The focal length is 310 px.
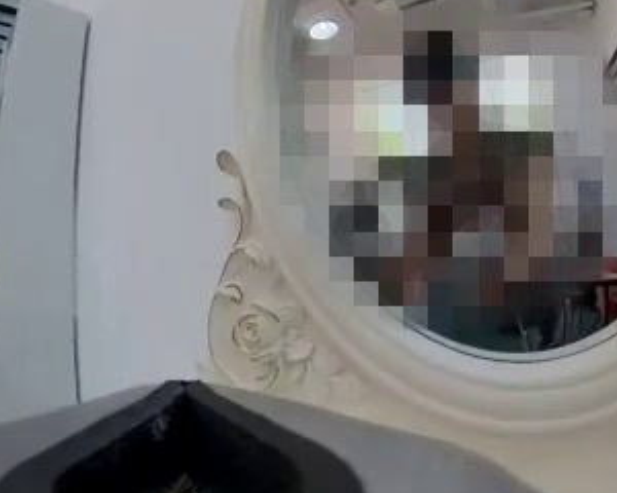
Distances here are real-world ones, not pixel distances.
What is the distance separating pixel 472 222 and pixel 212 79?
0.431 meters

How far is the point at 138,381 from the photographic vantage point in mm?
570

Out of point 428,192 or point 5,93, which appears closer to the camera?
point 428,192

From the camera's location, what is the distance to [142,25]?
575mm

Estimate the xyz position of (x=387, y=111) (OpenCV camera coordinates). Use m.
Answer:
(0.091, -0.141, 0.334)

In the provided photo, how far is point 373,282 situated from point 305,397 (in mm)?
142

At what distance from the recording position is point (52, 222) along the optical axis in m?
0.675

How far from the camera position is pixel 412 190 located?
1.057 feet

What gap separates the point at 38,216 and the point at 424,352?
3.058 feet

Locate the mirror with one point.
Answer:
[490, 124]

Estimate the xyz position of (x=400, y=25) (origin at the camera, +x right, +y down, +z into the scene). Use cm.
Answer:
(12.0, -24.1, 32.2)

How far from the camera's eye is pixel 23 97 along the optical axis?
22.60 inches

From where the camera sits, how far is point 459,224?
300mm

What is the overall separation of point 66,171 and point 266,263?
793mm

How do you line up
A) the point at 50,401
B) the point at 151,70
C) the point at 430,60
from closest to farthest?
the point at 430,60
the point at 151,70
the point at 50,401

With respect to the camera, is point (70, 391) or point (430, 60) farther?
point (70, 391)

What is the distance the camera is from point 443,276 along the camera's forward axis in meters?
0.306

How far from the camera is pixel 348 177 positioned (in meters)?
0.350
